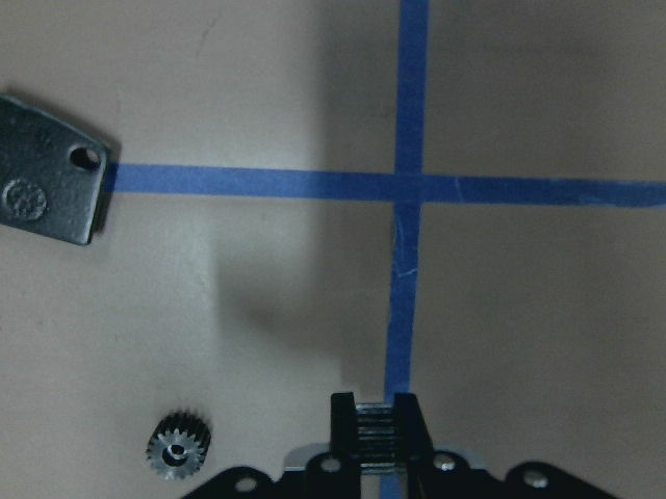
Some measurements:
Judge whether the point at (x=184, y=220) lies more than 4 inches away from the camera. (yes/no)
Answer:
Yes.
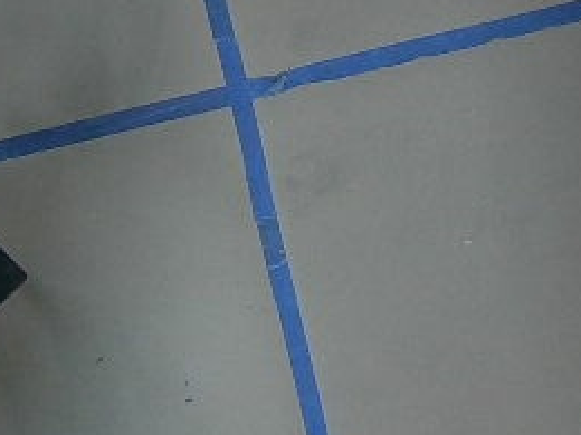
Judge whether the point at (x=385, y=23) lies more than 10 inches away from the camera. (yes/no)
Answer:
Yes.
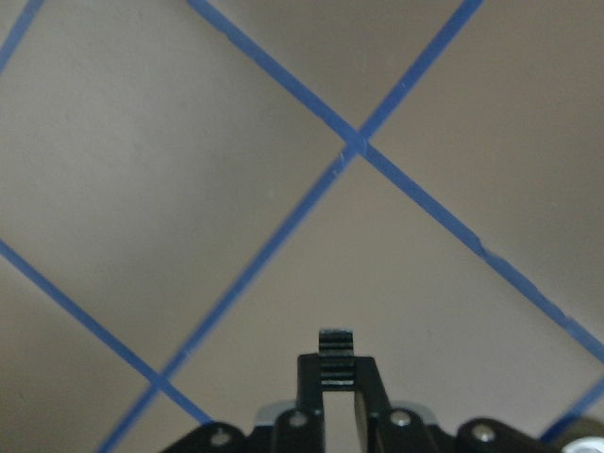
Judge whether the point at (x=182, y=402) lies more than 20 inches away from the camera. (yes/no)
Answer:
No.
